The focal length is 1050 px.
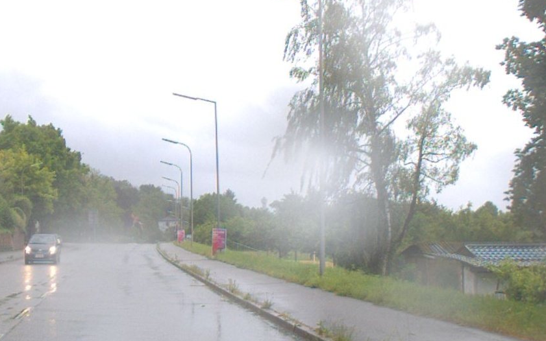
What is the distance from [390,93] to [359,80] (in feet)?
6.96

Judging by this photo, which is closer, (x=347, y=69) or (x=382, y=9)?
(x=347, y=69)

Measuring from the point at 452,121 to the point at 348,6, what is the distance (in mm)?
7339

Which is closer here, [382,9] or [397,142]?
[397,142]

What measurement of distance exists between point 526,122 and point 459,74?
106ft

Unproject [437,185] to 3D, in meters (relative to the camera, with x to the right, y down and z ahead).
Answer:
(7.93, 0.74, 52.21)

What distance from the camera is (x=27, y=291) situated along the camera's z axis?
86.0 feet

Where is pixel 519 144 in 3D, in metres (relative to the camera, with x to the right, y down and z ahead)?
(4.50, -0.43, 20.04)

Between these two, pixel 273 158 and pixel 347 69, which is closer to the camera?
pixel 347 69

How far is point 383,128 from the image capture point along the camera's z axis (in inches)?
1930

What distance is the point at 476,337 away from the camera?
1356 centimetres

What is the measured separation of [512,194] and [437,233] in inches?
1453

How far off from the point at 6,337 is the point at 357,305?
7436 mm

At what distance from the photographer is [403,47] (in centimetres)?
5253

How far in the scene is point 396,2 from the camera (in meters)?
53.0

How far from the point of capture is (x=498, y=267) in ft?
121

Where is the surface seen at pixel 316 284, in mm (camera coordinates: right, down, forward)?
(1099, 2791, 26977)

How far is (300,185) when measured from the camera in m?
49.3

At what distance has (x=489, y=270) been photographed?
1523 inches

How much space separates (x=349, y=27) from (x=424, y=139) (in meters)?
6.60

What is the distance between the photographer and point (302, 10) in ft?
160
